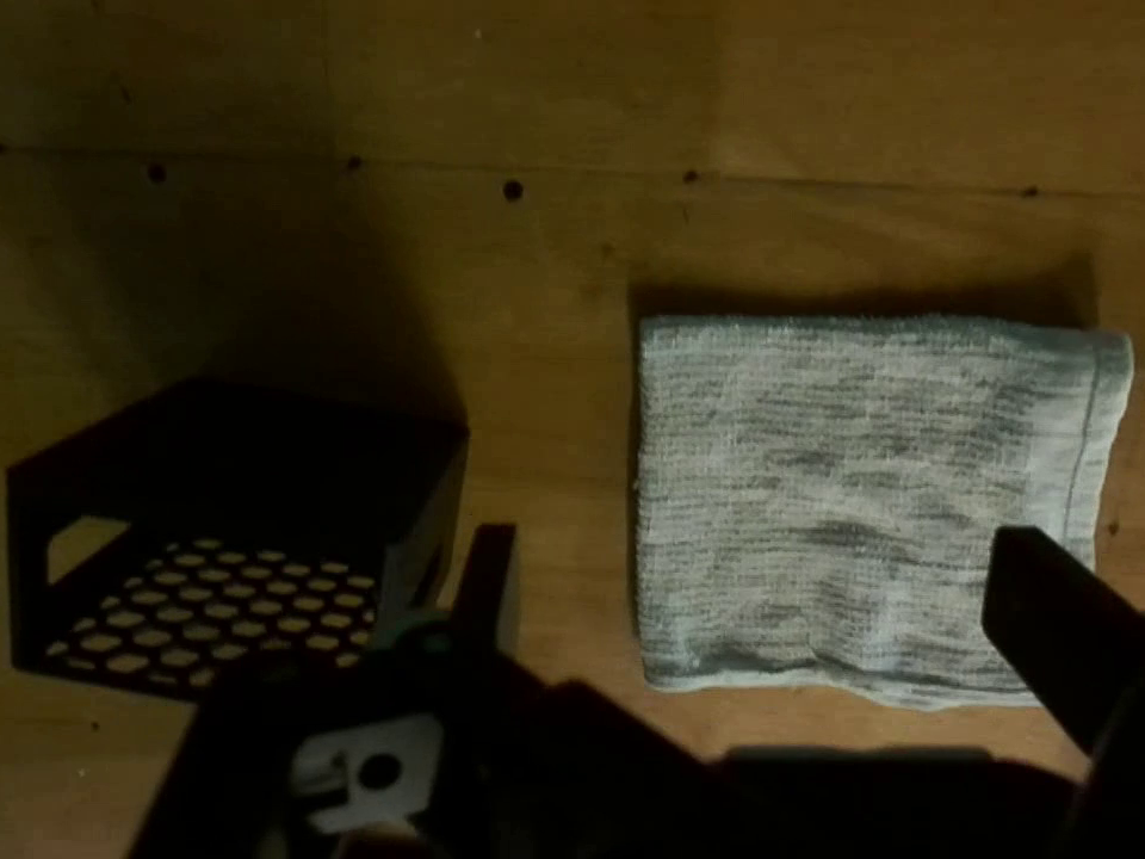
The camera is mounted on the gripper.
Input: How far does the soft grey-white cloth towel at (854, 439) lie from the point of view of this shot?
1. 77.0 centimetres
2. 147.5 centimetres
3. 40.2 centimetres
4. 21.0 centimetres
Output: 3.
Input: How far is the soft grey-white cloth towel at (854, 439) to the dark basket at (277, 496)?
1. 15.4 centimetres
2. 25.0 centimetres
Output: 2.
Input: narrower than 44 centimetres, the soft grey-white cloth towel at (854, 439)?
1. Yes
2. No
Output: 1.
